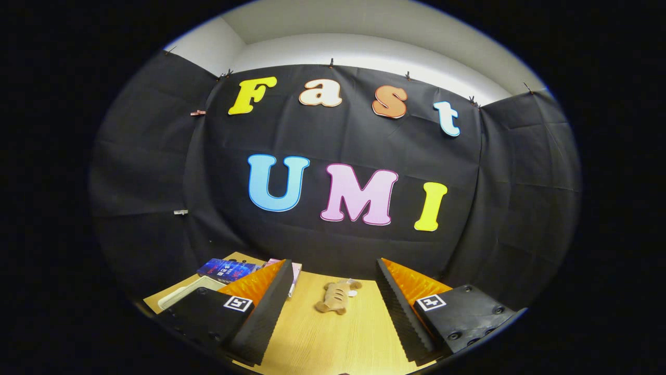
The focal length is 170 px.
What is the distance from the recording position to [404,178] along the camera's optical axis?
2.794 ft

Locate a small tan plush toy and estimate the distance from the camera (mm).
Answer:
[336, 297], 536 mm

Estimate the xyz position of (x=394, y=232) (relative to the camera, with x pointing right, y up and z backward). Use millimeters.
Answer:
(304, -236, -863)

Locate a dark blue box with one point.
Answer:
(227, 269)

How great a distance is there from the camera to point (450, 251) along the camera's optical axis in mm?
870

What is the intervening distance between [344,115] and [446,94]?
0.813 metres

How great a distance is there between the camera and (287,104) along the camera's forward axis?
2.755ft

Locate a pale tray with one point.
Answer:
[182,295]

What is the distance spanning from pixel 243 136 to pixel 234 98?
1.342ft

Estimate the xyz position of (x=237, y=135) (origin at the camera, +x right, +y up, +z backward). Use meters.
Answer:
(-0.619, 0.417, -0.863)

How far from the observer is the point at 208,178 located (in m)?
0.883

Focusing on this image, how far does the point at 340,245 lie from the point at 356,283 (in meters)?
0.264

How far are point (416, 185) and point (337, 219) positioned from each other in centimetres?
47.0

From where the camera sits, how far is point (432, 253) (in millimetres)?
870

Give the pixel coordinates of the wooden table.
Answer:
(333, 344)

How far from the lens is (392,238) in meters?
0.864

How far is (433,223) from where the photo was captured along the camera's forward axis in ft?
2.830

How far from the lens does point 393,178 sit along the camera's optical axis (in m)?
0.845
